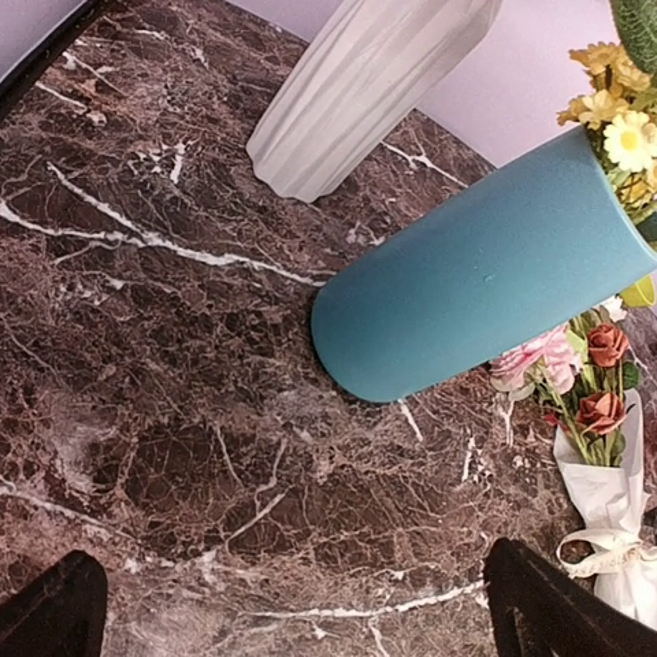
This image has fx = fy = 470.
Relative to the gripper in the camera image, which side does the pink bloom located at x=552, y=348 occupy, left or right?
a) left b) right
b) right
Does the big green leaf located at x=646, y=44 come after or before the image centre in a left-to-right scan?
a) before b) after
b) after
